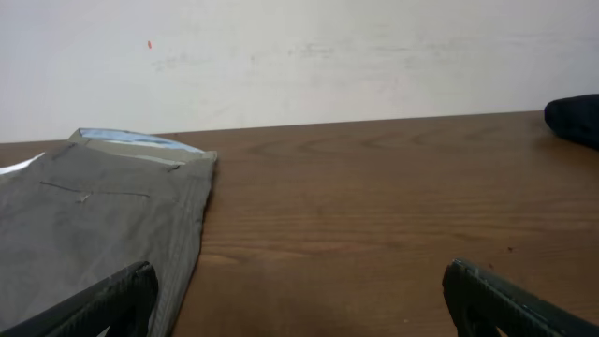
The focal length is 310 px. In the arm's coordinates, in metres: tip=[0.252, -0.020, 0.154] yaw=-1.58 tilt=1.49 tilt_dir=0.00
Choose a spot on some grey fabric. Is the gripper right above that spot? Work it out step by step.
Grey fabric: pixel (103, 210)
Going straight down, the gripper lands: below the image
Offset right in the image ≈ -0.205 m
Offset up in the image ≈ 0.176 m
Image right, in the arm's axes = (cos(yaw), sin(yaw)) = (cos(-1.58), sin(-1.58)) = (-0.009, -1.000)
Image up, in the arm's axes = (-sin(yaw), cos(yaw)) = (1.000, -0.009)
Move = offset right × image right + offset up × image up = -0.205 × (-0.009, -1.000) + 0.176 × (1.000, -0.009) = (0.178, 0.203) m
Target = tip + move = (0.252, -0.020) + (0.178, 0.203) = (0.430, 0.183) m
Length of the move = √(0.178² + 0.203²) = 0.270 m
Lined up (within 0.02 m)? 0.270 ≥ 0.02, so no
